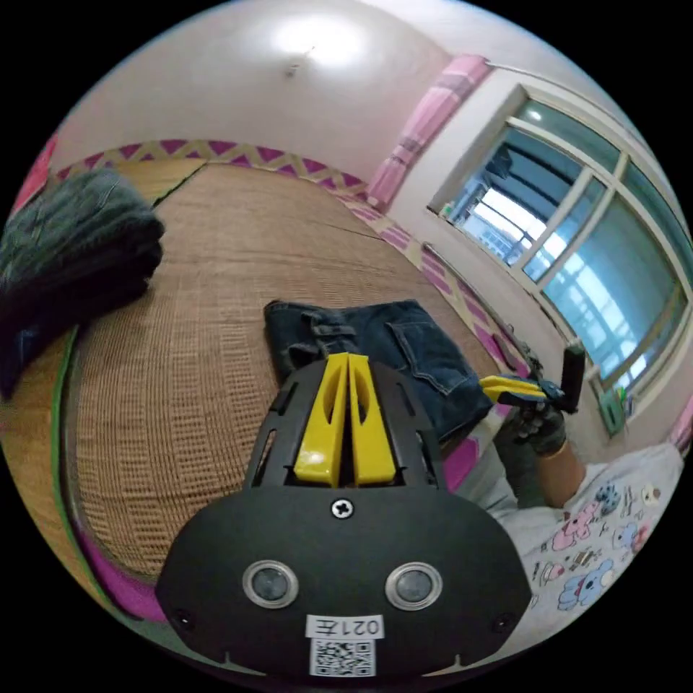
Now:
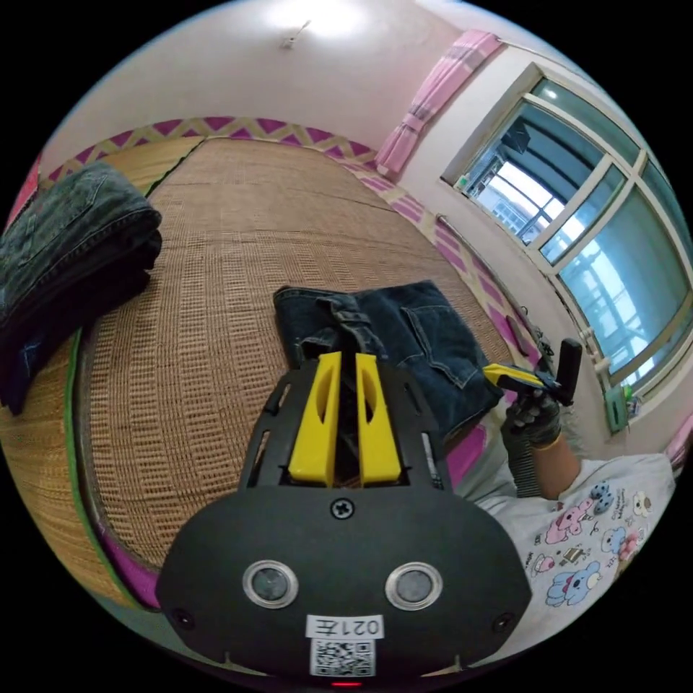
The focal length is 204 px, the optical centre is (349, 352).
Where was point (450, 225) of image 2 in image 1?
[436, 252]
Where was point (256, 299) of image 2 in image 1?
[247, 313]
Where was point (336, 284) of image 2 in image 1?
[325, 301]
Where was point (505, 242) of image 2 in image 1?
[489, 266]
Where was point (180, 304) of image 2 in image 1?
[175, 313]
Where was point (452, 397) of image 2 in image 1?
[437, 404]
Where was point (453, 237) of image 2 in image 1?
[439, 263]
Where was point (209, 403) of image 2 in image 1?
[196, 406]
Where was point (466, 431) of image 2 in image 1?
[457, 441]
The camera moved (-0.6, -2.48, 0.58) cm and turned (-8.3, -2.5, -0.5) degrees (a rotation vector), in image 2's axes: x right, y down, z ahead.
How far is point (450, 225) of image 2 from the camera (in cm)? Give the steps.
Same point in image 1: (436, 252)
Lens distortion: too large to triangulate
Depth ≈ 115.4 cm
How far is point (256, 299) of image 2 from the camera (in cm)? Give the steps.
Same point in image 1: (247, 313)
Lens distortion: too large to triangulate
Depth ≈ 27.3 cm
